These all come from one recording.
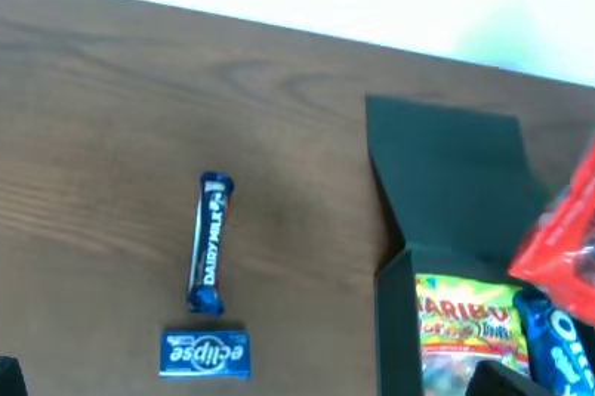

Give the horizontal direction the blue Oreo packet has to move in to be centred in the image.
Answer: Right.
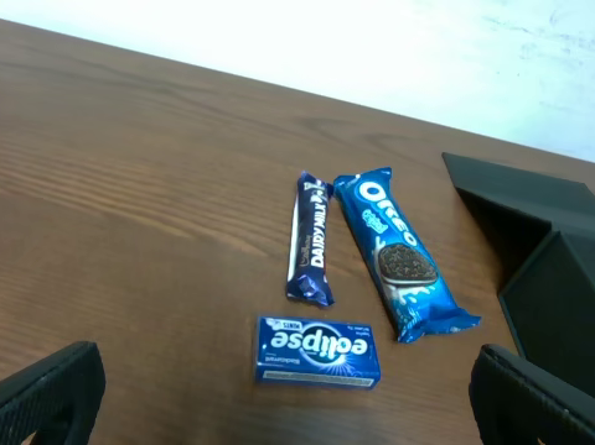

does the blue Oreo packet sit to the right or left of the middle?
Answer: Right.
